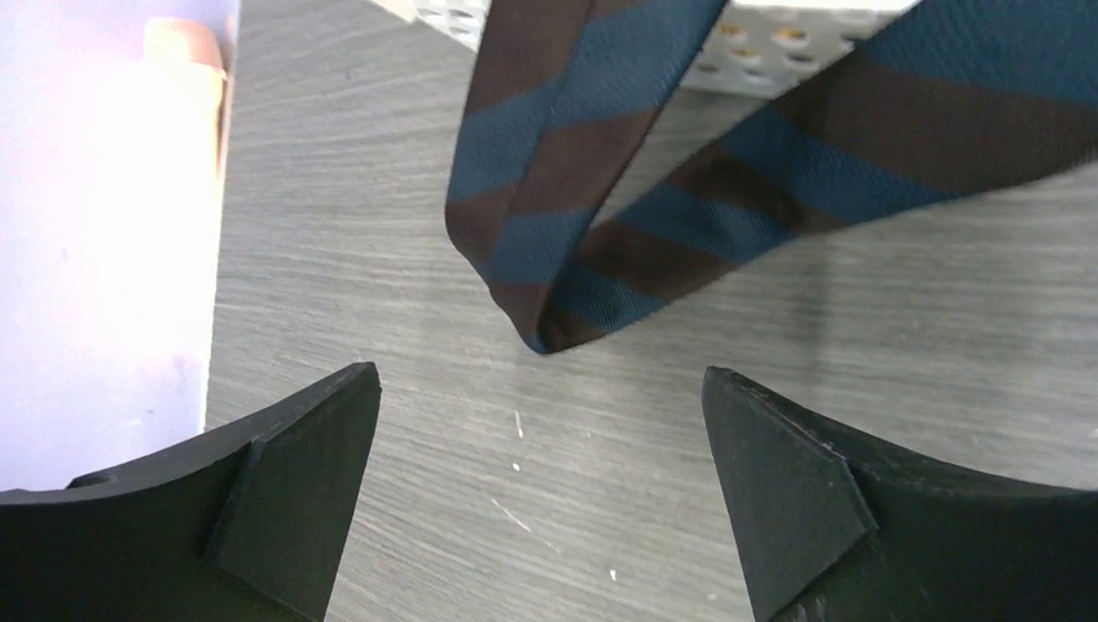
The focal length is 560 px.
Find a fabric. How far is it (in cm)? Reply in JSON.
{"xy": [947, 115], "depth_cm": 9.3}
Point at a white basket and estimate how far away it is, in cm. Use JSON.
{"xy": [776, 42], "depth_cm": 13.4}
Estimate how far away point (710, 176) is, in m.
0.167
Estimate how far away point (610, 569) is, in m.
0.207
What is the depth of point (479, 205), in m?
0.158
